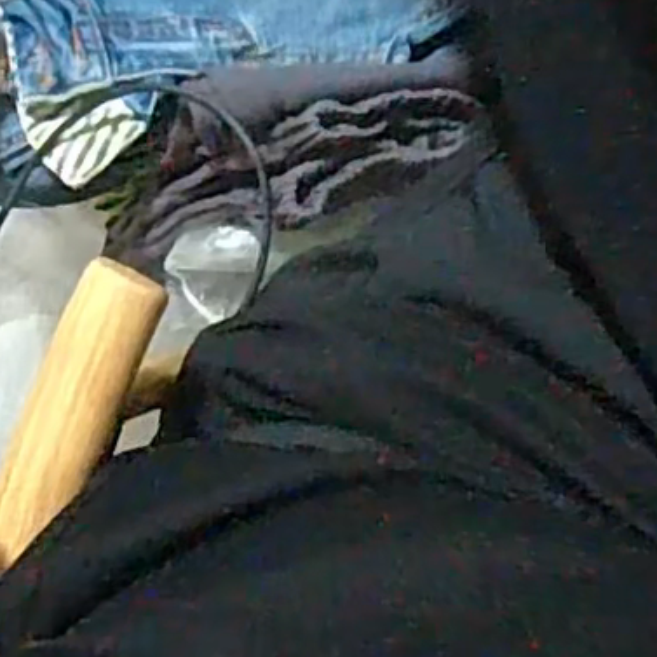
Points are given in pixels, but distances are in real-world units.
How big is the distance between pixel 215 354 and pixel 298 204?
10.7 centimetres

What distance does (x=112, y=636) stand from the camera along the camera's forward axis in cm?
34.4

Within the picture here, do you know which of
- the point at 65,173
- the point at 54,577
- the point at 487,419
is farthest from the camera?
the point at 65,173

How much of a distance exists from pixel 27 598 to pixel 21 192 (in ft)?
1.016

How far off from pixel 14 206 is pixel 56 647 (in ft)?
1.066

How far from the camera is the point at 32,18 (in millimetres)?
588

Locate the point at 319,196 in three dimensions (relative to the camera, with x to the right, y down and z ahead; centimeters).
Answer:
(-0.5, -7.1, 56.0)

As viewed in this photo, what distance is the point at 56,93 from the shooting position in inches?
23.12

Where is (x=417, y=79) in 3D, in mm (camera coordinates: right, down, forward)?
(49, -139, 574)

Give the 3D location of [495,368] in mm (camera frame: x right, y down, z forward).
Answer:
(69, 16, 444)

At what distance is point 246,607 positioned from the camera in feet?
1.220

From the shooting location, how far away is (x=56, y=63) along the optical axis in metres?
0.589

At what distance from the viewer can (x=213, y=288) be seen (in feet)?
2.115

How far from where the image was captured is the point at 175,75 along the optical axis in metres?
0.586

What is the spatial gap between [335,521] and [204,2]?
333mm

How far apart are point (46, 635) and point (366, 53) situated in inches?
14.72

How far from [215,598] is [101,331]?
10.5cm

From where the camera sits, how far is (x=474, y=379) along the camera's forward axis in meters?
0.442

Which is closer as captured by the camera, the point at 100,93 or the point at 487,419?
the point at 487,419

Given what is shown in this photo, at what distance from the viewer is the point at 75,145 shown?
57.9 cm

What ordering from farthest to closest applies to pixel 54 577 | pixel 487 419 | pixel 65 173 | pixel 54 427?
pixel 65 173
pixel 487 419
pixel 54 427
pixel 54 577

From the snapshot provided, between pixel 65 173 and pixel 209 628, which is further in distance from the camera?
pixel 65 173

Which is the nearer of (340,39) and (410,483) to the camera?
(410,483)
